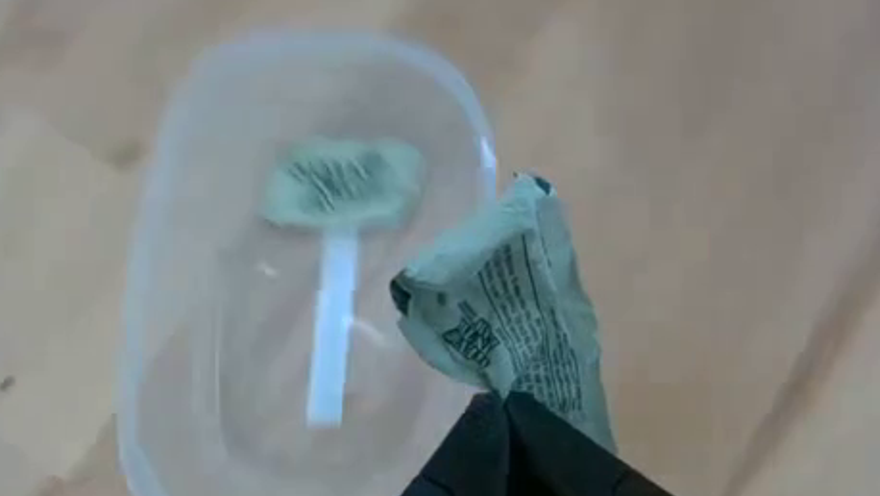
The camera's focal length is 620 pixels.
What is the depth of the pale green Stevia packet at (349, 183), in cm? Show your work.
Real span ~ 5.3 cm
Edges: (268, 183), (421, 183)
Apparent span = 421 - 268 = 153 px
Depth = focal length * real span / apparent span = 620 * 5.3 / 153 = 21.5 cm
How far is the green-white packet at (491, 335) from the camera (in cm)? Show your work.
Real span ~ 3.1 cm
Edges: (423, 357), (590, 305)
Apparent span = sqrt((590 - 423)**2 + (357 - 305)**2) = 175 px
Depth = focal length * real span / apparent span = 620 * 3.1 / 175 = 11.0 cm
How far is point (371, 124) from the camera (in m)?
0.220
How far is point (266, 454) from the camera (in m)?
0.209
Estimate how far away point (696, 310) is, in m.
0.213
